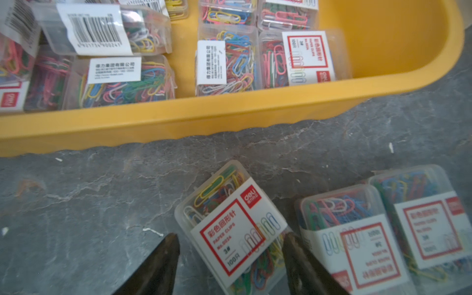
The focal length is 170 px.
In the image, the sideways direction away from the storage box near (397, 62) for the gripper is left.
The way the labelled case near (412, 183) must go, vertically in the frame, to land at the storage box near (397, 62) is up.
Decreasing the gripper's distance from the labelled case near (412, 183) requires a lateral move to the right.
